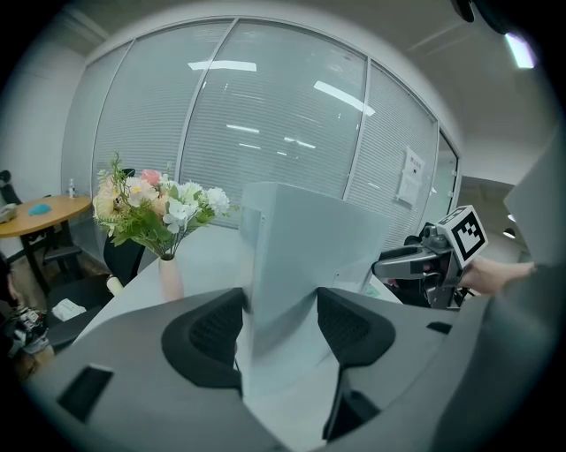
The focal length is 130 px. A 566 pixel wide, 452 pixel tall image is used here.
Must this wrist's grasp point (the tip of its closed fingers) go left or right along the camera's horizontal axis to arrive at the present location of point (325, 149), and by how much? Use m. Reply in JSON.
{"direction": "right", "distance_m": 0.270}

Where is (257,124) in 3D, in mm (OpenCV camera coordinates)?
(-148, -603, 694)

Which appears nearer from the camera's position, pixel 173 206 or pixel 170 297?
pixel 173 206

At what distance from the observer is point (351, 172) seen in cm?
84.9

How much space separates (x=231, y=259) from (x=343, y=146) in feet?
3.180

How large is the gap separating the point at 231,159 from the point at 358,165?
0.870 meters

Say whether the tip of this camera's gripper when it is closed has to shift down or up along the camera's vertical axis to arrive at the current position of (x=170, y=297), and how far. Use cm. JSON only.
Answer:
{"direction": "down", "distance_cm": 13.5}

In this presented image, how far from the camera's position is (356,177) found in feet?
2.888

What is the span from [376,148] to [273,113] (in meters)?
0.794

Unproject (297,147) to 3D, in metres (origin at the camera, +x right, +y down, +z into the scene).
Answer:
(0.095, -0.481, 0.769)

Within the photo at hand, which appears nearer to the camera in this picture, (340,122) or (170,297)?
(170,297)

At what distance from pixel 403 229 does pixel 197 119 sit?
1.974 metres

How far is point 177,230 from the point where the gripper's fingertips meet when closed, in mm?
214

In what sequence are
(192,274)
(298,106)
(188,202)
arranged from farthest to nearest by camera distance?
(298,106), (192,274), (188,202)

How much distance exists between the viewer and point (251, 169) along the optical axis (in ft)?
2.541

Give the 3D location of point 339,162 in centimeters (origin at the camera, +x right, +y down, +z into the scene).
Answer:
(38.6, -42.3, 82.9)

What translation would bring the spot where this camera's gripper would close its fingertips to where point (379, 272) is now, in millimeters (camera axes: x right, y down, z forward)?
(145, 22, 68)

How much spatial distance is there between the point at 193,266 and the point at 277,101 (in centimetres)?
99.5

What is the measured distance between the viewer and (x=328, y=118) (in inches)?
28.59

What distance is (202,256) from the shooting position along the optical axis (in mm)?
502

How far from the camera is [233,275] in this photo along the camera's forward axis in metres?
0.451

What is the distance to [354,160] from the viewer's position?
82.4cm

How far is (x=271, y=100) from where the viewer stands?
65.1 cm

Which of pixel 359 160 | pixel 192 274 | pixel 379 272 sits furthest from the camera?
pixel 359 160

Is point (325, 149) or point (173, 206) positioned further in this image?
point (325, 149)

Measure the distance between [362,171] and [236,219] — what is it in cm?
96.1

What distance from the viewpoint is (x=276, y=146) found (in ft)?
2.462
